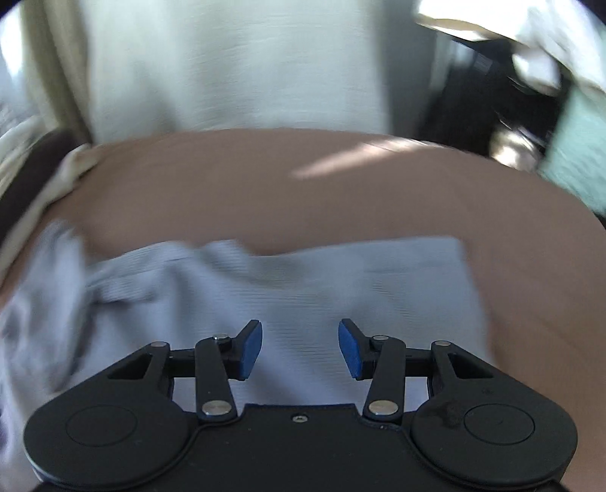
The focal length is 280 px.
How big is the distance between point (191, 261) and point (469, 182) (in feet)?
1.228

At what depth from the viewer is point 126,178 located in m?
0.421

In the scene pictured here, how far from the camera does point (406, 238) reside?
0.956 feet

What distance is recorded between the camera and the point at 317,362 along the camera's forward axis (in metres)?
0.206

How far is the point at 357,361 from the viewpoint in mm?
100

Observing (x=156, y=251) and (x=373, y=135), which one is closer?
(x=156, y=251)

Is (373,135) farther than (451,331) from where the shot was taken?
Yes

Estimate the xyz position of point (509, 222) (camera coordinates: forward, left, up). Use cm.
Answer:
(30.1, -28.2, 5.3)

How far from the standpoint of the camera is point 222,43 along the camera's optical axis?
0.484 meters

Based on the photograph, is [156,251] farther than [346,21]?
No

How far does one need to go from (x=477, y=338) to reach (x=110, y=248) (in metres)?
0.442

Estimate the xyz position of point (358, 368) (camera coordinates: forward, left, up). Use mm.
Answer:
(98, -22, -39)

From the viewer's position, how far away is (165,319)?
0.214 m

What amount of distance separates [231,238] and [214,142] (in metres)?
0.237

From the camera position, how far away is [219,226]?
328mm

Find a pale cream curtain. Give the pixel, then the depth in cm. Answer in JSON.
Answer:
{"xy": [235, 64], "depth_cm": 52.4}

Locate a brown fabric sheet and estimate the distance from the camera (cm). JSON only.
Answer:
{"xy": [341, 189], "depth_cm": 34.8}

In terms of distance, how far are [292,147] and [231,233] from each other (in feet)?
0.610

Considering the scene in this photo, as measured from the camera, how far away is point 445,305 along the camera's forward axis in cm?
23.2
